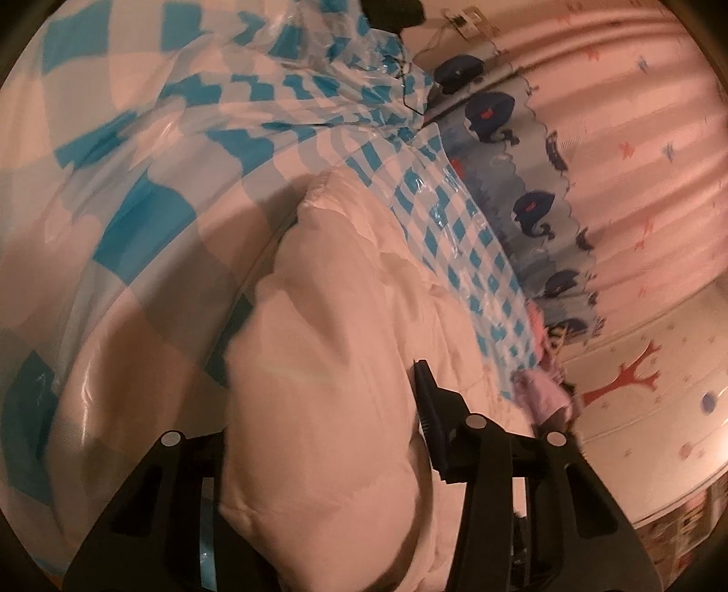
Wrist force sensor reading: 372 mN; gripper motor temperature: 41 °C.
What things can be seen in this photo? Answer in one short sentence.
There is a puffy cream fabric item, a shiny blue and white checkered sheet, a curtain with whales on it, some pink fabric, and black gripper fingers.

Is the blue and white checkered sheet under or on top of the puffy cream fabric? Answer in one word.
Under

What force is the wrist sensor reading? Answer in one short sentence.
The wrist force sensor reads 372 mN.

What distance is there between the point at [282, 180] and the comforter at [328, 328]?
~16.2 centimeters.

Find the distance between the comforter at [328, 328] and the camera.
~9.0 centimeters.

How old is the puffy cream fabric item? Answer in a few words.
Can't tell from a photo.

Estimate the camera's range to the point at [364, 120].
~44.8 centimeters.

